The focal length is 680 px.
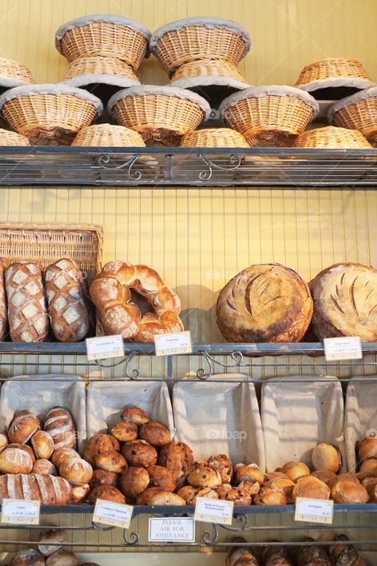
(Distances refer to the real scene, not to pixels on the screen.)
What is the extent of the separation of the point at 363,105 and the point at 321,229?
543mm

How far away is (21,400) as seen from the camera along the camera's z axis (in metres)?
2.54

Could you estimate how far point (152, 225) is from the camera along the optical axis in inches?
107

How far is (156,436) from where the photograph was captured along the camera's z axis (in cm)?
239

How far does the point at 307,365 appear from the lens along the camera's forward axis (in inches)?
105

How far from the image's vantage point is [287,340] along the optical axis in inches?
89.1

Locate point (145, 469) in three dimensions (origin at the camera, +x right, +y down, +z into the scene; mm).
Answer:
(-141, 605, 2273)

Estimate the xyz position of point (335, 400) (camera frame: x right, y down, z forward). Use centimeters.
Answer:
(55, 44, 260)

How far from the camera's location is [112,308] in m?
2.23

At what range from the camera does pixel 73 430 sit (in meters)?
2.44

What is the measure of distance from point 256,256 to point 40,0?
1458 millimetres

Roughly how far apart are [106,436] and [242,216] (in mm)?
1011

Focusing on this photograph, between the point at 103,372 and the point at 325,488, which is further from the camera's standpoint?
the point at 103,372

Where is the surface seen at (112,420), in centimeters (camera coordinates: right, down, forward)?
(-28, 50, 253)

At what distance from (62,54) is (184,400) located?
1.41 m

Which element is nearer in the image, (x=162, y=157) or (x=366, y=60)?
(x=162, y=157)

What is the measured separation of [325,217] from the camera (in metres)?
2.76

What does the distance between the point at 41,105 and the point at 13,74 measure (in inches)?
9.3

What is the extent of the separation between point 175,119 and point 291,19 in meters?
0.95

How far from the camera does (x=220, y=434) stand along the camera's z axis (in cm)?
258
